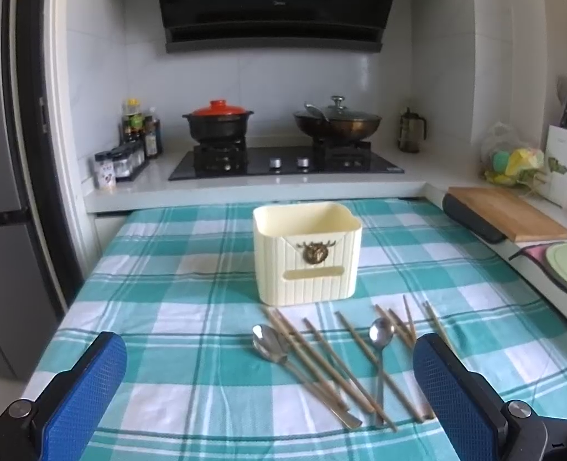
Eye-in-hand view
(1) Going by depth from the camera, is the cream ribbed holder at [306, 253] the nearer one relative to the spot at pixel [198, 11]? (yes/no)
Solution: yes
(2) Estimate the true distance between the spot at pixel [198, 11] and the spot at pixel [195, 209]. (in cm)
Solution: roughly 77.2 centimetres
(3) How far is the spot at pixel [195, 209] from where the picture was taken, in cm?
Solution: Close to 90.7 centimetres.
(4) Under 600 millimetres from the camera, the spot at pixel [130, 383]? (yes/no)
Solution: yes
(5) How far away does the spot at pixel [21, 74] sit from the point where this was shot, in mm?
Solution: Looks like 630 millimetres.
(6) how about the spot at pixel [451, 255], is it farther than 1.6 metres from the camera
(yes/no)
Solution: no
